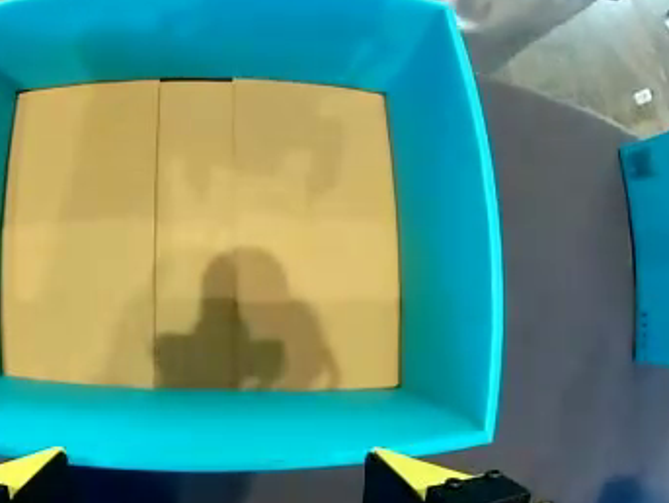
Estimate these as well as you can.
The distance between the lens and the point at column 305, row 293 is 34 cm.
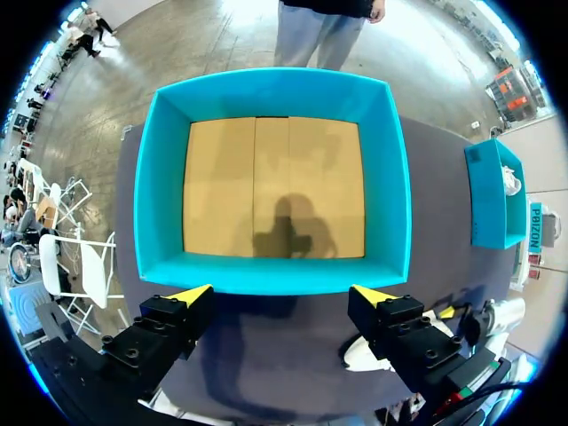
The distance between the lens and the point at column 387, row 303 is 7 cm.
